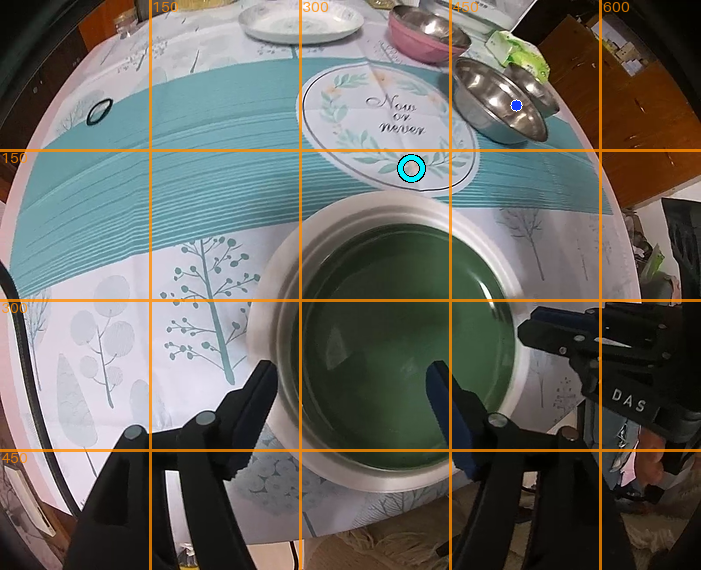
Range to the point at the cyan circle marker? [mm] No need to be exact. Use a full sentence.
The depth of the point at the cyan circle marker is 220 millimeters.

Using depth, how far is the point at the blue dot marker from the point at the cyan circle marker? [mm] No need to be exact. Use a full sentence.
A straight line from the point at the blue dot marker to the point at the cyan circle marker would be 232 millimeters long.

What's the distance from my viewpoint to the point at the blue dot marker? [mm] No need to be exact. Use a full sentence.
The point at the blue dot marker is at a depth of 246 millimeters.

